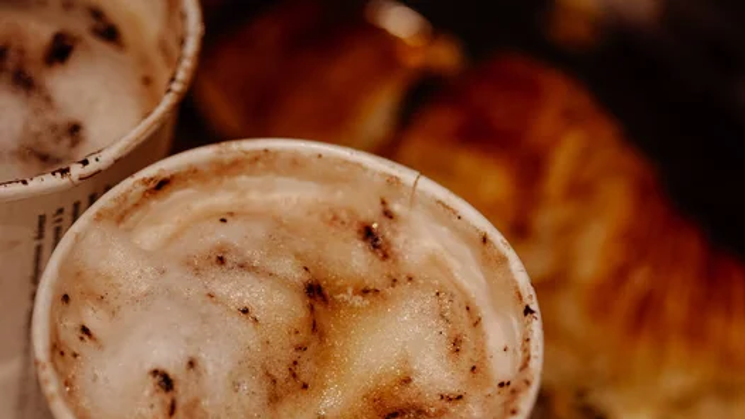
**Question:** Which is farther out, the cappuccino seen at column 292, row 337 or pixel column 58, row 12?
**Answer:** pixel column 58, row 12

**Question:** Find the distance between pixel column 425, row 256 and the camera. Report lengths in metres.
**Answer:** 0.244

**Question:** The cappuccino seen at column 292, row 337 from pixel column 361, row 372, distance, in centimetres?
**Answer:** 1.3

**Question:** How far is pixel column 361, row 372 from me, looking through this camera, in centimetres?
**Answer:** 23.4

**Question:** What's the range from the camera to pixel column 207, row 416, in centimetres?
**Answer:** 21.7

